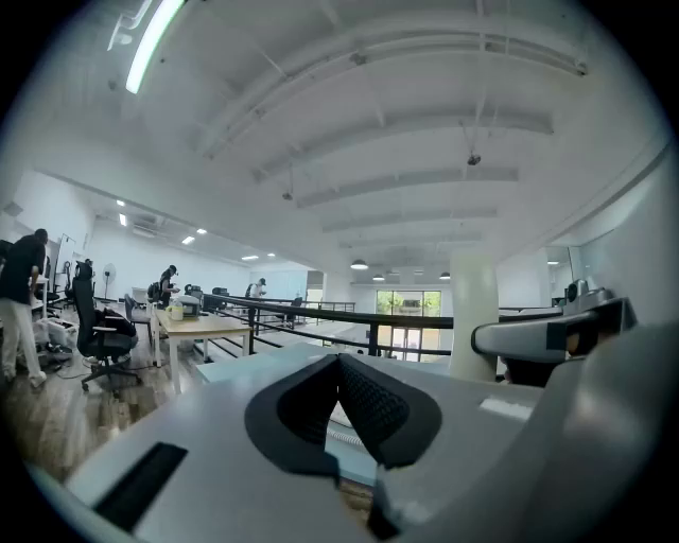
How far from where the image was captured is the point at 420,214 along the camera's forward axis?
419.6cm

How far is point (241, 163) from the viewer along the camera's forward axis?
261.4 cm

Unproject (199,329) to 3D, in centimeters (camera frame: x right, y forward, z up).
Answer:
(-121.2, 108.5, -49.7)

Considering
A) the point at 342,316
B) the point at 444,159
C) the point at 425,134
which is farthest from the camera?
the point at 444,159

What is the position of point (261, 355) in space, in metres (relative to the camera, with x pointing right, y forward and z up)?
(-0.473, 0.846, -0.506)

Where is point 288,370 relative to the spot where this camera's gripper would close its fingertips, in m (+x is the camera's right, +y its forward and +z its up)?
(-0.268, 0.598, -0.441)

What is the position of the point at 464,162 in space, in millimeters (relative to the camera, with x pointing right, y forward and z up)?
(2401, 2281, 2123)

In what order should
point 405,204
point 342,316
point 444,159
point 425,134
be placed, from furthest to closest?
point 405,204 > point 444,159 > point 425,134 > point 342,316

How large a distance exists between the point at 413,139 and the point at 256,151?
9.345ft

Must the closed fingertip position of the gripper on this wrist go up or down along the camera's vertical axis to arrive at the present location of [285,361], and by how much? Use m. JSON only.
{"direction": "down", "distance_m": 0.459}

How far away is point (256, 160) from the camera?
2666 millimetres

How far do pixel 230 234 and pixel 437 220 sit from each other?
17.209 ft

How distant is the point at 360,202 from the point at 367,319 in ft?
12.269

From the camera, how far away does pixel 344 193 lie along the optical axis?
12.223ft

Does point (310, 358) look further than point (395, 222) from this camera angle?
No

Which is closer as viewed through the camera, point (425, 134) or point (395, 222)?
point (425, 134)

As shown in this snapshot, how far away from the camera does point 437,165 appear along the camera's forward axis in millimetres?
2557

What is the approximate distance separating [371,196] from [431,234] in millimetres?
2579

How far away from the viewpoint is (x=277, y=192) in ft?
11.787

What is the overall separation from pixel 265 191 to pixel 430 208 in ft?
14.203

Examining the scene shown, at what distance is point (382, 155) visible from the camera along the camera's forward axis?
258.3 centimetres

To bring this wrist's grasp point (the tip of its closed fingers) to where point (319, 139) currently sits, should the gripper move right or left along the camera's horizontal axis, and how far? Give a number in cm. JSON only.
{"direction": "left", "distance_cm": 35.7}

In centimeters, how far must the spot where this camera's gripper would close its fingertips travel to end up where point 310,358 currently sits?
93.5

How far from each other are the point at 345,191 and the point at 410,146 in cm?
182.4

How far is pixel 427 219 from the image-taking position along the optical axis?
13.432ft

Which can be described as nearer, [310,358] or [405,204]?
[310,358]

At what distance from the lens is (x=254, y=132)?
78.80 inches
